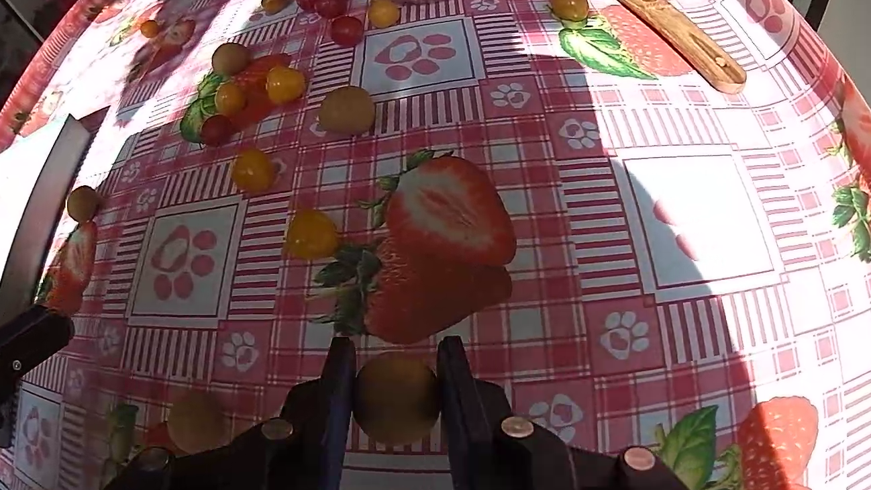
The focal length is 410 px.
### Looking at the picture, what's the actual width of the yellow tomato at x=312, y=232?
21 mm

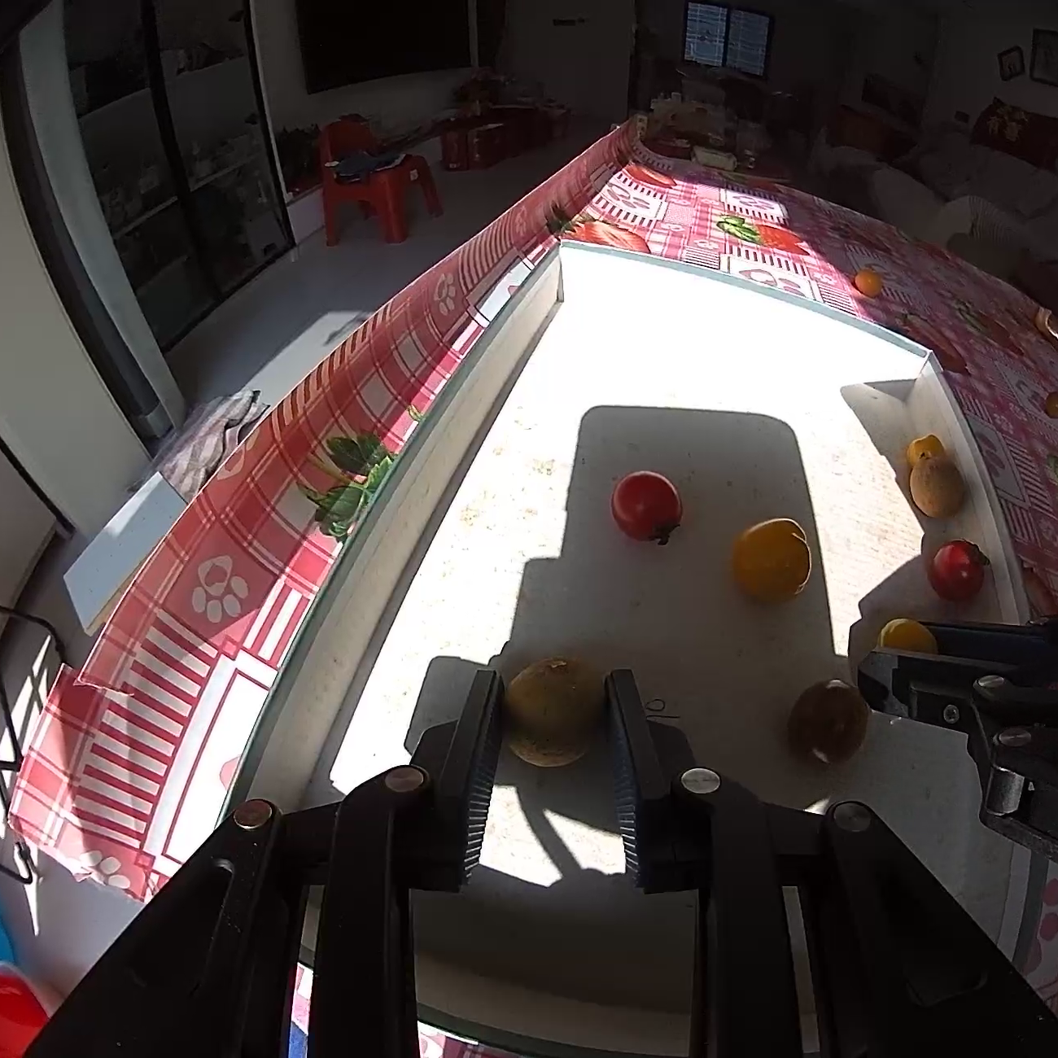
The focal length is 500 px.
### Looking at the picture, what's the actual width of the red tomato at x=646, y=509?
22 mm

